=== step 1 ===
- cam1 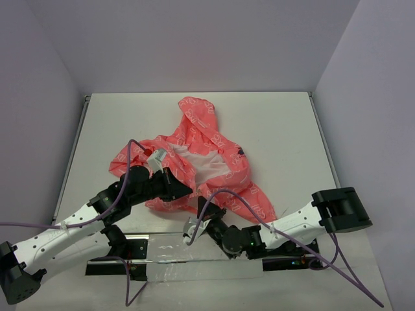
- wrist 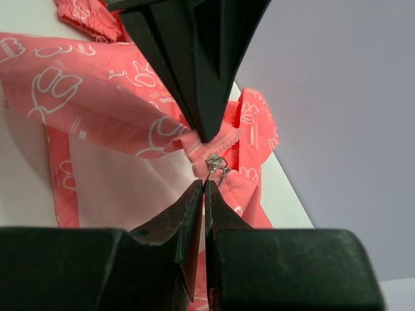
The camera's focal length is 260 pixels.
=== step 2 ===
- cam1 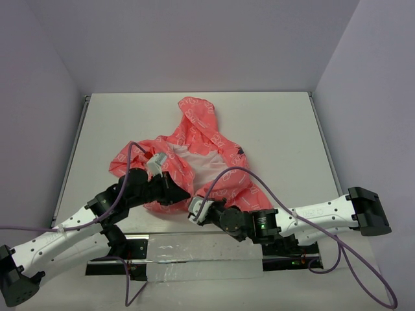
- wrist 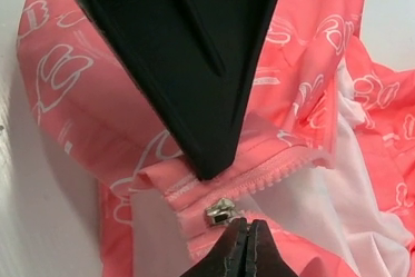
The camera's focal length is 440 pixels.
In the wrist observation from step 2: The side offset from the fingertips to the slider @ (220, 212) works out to 0.5 in left.
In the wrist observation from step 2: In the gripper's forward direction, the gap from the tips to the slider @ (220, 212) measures 0.6 in.
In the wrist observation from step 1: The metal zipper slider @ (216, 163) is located 0.7 in from the end effector's fingertips.
